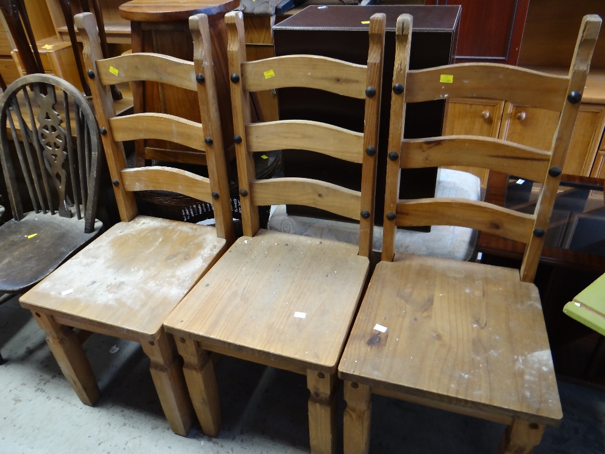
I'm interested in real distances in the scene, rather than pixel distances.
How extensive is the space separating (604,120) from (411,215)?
147cm

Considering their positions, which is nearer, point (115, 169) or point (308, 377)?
point (308, 377)

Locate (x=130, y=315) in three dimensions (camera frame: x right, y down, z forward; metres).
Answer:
(-0.46, 0.24, 1.21)

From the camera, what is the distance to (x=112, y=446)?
4.66ft

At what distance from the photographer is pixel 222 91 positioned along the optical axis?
158 cm

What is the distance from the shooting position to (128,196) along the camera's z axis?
1546mm

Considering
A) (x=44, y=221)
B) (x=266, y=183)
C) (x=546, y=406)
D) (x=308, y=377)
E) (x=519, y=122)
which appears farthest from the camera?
(x=519, y=122)

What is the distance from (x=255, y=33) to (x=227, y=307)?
156 centimetres

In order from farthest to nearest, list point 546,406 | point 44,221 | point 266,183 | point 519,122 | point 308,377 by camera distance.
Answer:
point 519,122 → point 44,221 → point 266,183 → point 308,377 → point 546,406

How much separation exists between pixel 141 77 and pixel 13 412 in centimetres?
120

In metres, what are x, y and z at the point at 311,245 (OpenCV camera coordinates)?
(0.03, 0.06, 1.39)

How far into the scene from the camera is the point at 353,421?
3.72 ft

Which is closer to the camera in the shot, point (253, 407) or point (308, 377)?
point (308, 377)

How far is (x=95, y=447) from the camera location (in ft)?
4.65

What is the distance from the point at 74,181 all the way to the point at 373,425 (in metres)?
1.33

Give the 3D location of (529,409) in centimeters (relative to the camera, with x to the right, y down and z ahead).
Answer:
(46, 37, 92)

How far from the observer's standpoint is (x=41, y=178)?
217 cm

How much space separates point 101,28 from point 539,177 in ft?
5.95

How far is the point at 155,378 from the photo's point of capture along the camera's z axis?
1.30 meters

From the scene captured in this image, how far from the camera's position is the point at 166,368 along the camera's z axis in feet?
4.16

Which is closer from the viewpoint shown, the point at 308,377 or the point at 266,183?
the point at 308,377

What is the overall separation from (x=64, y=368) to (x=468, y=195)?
1451 mm

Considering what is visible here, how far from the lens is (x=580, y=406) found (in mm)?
1467
